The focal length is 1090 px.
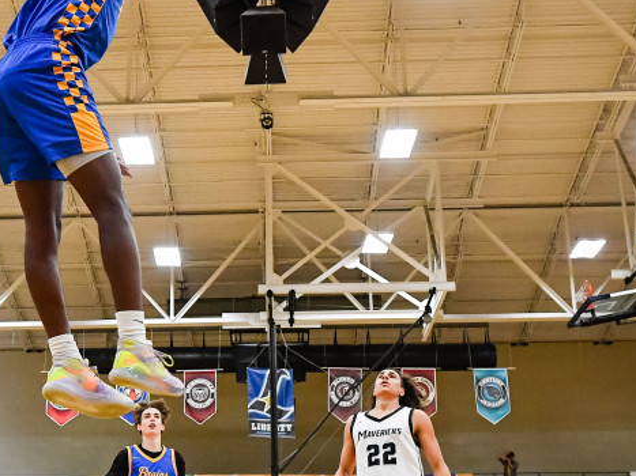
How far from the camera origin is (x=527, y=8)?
16.4m

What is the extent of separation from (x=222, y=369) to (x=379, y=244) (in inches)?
245

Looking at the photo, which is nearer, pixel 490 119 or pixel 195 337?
pixel 490 119

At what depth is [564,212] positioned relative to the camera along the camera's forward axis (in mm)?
22489

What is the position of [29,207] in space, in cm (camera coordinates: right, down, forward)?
(-106, -11, 393)

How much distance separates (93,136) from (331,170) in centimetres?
1662

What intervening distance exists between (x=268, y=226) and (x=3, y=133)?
14867 mm

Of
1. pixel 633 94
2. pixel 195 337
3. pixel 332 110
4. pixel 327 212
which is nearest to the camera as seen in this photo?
pixel 633 94

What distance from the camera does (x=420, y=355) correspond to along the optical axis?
24.9 metres

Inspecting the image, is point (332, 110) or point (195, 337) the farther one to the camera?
point (195, 337)

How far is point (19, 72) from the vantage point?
12.5ft

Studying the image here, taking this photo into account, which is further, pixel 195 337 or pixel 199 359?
pixel 195 337

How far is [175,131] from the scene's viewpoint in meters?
18.9

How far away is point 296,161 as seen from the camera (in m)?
20.0

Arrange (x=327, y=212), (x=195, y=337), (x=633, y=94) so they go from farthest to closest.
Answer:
1. (x=195, y=337)
2. (x=327, y=212)
3. (x=633, y=94)

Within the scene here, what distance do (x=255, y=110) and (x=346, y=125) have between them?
65.5 inches

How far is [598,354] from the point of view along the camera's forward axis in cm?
2923

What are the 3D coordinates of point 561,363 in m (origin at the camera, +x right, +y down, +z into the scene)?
(6.24, 3.27, 29.19)

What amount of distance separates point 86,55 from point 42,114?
0.40 m

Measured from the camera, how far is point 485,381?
2265 cm

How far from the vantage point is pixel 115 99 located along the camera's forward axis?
16.7m

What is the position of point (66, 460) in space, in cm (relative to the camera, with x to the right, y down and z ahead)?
(-644, 569, 2734)

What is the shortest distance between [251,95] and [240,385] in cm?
1299
